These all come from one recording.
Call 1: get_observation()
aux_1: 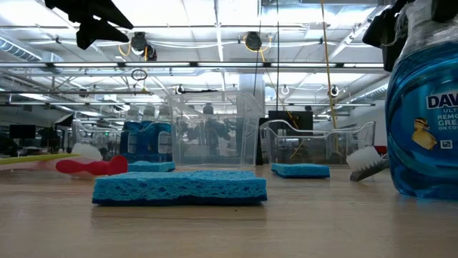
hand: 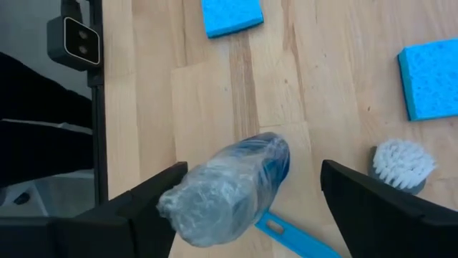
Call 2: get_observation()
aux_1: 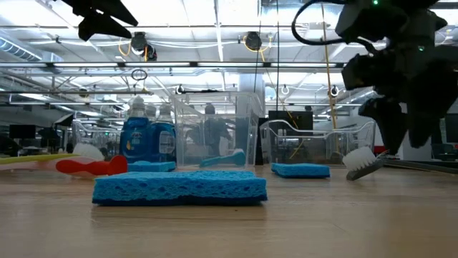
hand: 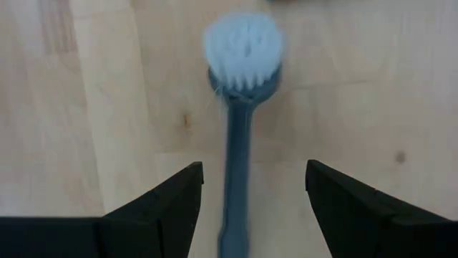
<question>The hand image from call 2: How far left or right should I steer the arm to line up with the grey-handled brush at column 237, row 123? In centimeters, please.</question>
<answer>Left 0.6 centimeters.</answer>
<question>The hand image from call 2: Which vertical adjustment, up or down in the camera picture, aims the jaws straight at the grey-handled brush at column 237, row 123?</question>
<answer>Up.</answer>
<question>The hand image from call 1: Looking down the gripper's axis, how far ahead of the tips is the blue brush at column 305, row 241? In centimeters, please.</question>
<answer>Approx. 6.2 centimeters.</answer>
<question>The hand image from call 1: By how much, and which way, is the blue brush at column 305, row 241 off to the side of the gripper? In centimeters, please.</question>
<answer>Right 5.7 centimeters.</answer>
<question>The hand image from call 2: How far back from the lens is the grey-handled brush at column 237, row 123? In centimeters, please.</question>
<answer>Approx. 14.2 centimeters.</answer>
